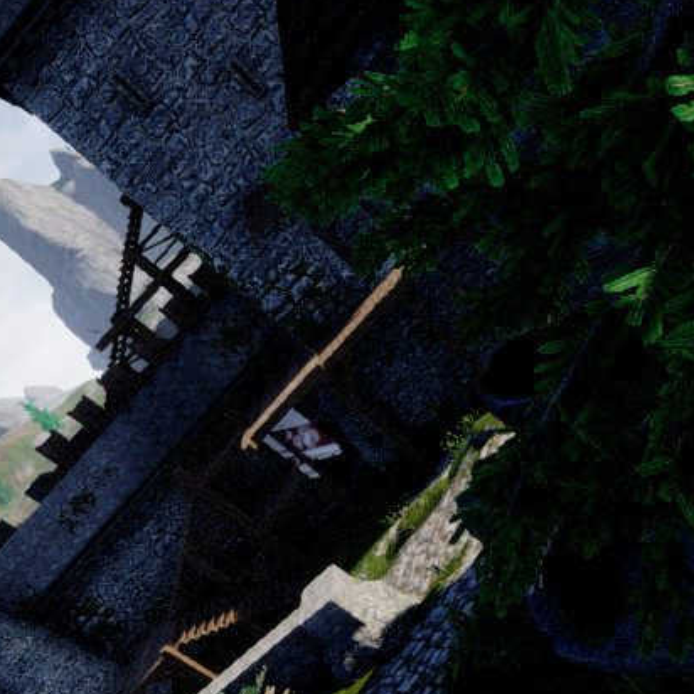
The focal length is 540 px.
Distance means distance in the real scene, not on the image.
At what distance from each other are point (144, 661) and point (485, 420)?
1735cm

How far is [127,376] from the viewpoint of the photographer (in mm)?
23925

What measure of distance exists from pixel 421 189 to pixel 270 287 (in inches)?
274

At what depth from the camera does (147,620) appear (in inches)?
993

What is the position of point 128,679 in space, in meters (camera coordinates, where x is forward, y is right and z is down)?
(21.38, -8.64, 13.27)

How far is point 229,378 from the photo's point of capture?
2366 centimetres

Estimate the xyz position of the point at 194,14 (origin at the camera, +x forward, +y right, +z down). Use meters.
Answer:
(19.07, -5.14, -11.27)

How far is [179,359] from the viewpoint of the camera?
23.2 meters

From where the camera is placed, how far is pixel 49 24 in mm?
18790

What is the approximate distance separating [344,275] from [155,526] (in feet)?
47.1

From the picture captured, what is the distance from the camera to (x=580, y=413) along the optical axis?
2.10 metres

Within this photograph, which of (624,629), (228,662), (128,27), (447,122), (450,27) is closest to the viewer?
(447,122)

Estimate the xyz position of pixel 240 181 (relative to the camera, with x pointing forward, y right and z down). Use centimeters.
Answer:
(2029, -389, -606)

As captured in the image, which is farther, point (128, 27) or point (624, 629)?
point (128, 27)

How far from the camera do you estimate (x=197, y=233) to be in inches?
809

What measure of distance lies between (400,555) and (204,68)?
17.4m

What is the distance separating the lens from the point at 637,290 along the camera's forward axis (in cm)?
198

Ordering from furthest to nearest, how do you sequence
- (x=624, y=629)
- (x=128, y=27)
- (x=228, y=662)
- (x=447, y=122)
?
(x=228, y=662)
(x=128, y=27)
(x=624, y=629)
(x=447, y=122)

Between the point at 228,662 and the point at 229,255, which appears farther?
the point at 228,662

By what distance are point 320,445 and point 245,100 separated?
41.7 ft

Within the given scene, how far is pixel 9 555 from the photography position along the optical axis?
23.4 meters

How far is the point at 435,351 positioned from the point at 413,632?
12.6 m

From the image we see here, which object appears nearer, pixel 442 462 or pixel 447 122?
pixel 447 122
